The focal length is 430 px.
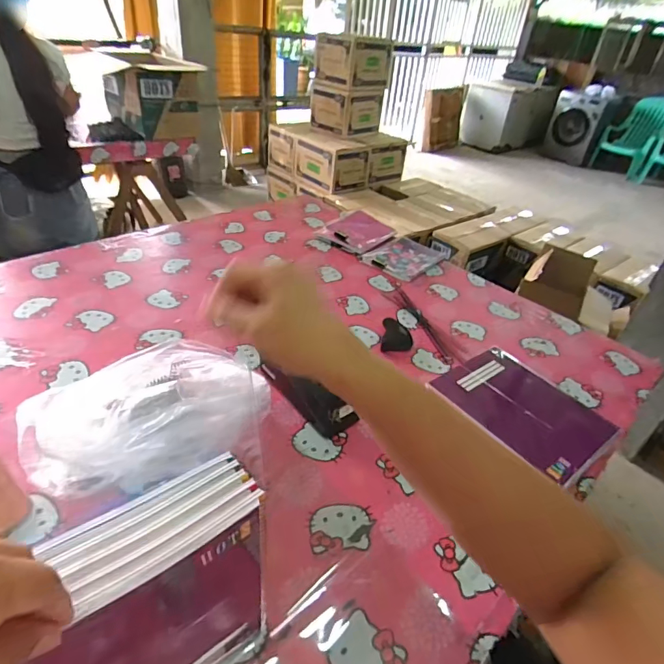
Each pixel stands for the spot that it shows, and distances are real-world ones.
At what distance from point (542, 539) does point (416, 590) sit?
32.3 centimetres

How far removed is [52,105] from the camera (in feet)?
4.816

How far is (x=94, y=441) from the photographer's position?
0.554m

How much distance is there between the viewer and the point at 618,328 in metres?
1.781

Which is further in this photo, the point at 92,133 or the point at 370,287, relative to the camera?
the point at 92,133

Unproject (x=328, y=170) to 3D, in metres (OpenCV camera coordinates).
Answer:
(-0.023, -1.035, 2.752)

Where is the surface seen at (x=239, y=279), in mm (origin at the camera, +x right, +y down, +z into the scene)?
(-62, -35, 290)

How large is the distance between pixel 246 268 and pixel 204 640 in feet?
1.415

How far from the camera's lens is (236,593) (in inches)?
19.61

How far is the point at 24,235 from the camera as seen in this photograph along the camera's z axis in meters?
1.602

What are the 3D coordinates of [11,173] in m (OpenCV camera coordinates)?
(-1.108, -0.548, 1.486)

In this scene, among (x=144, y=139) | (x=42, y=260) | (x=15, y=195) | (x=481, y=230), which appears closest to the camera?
(x=42, y=260)

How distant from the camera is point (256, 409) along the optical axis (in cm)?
68.8

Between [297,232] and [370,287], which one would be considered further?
[297,232]

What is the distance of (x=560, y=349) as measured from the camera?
0.957 metres

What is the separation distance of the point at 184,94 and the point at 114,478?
1.844m

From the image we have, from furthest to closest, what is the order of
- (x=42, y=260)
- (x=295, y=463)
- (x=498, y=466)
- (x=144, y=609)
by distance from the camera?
(x=42, y=260) > (x=295, y=463) > (x=144, y=609) > (x=498, y=466)

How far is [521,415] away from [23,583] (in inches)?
27.59

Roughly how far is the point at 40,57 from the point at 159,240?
2.620ft

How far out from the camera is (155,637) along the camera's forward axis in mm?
465

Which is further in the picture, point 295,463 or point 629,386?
point 629,386

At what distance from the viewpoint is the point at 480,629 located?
506mm

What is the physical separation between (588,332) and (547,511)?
87.0 centimetres
